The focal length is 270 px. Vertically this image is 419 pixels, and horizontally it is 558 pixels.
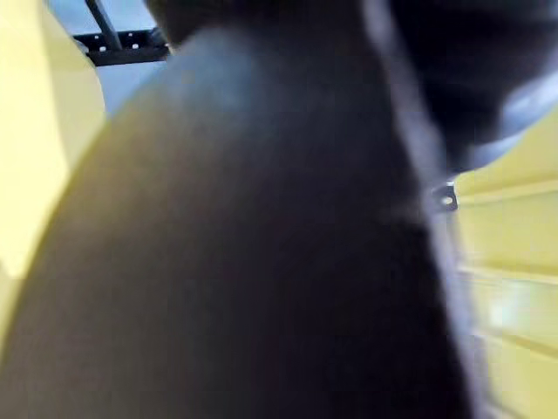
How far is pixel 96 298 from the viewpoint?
1.78 inches

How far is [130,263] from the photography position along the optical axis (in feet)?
0.147

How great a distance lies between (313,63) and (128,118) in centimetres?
3.8

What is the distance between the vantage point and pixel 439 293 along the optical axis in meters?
0.033

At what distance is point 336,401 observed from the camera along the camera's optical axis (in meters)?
0.032

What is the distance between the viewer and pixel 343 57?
44 millimetres

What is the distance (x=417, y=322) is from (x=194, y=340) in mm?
29

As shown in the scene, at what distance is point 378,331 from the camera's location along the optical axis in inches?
1.29

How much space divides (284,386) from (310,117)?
0.126 feet

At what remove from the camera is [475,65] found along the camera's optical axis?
4.6 cm

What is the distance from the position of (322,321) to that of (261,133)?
3.1 centimetres

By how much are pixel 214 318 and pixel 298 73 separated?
0.041m

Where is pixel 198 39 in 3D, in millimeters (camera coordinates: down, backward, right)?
(-36, -53, -17)

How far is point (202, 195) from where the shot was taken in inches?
1.77

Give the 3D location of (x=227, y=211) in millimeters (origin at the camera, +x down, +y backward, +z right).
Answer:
(-2, -43, -9)

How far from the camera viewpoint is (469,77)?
0.157 ft

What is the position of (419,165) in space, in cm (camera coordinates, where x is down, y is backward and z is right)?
(-0.8, -3.9, 1.9)

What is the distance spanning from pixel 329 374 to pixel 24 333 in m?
0.057
